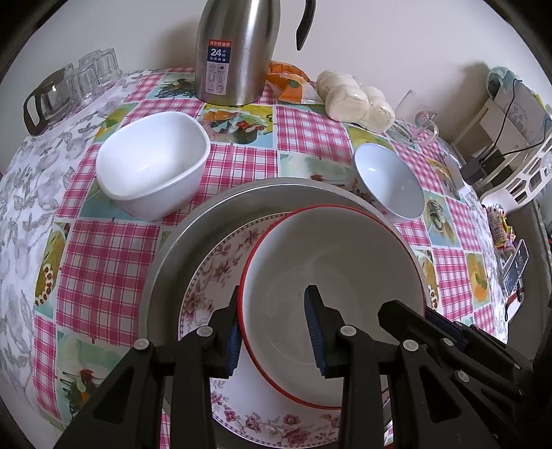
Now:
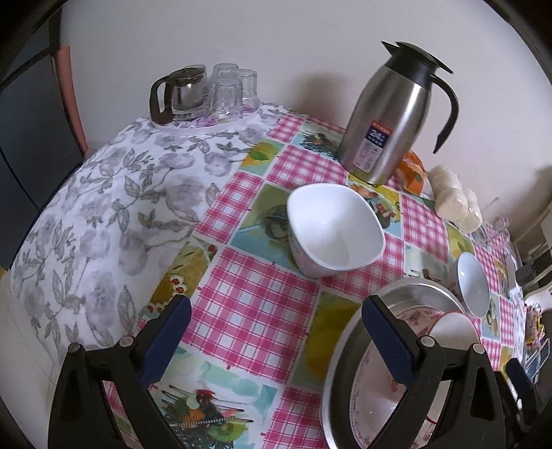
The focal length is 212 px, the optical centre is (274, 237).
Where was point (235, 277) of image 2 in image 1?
[83, 245]
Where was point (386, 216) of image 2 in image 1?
[251, 130]
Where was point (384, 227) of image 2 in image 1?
[246, 142]
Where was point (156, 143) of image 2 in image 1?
[35, 153]
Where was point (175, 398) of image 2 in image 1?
[69, 384]
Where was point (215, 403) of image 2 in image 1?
[95, 383]
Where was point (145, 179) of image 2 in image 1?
[26, 189]
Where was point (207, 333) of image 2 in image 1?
[71, 310]
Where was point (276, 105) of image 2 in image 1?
[141, 71]
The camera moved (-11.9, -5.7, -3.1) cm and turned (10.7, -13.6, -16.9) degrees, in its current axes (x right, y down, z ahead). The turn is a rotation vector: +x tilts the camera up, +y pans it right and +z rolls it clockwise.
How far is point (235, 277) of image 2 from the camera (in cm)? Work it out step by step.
Same point in image 1: (83, 245)
Lens distortion: too large to triangulate
Depth ~ 23.4 cm
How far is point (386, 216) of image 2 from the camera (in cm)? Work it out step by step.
Same point in image 1: (251, 130)
Lens distortion: too large to triangulate
Depth ~ 32.4 cm
